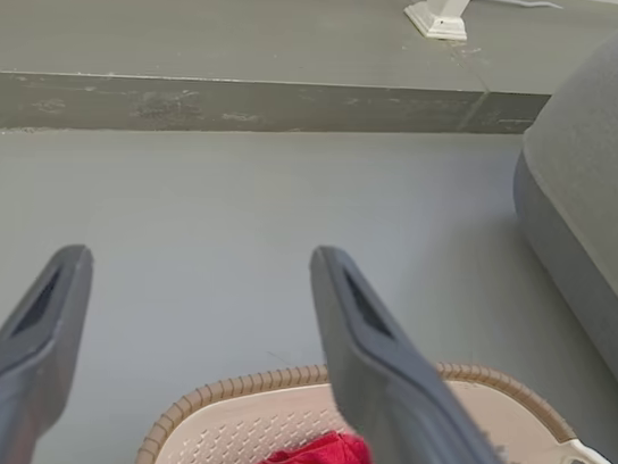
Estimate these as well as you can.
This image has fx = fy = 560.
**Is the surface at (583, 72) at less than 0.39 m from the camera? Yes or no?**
no

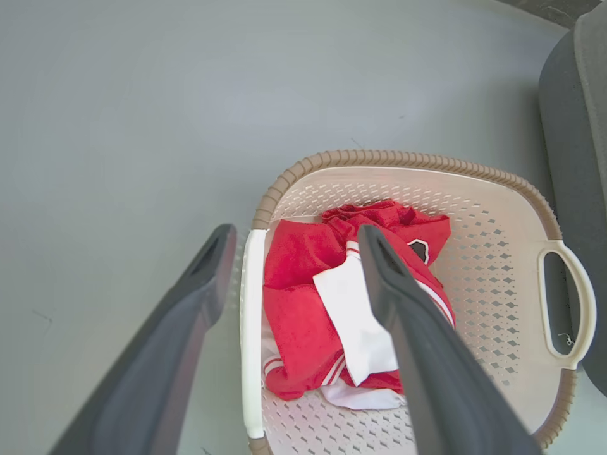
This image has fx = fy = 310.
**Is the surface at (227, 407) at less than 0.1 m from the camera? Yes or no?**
no

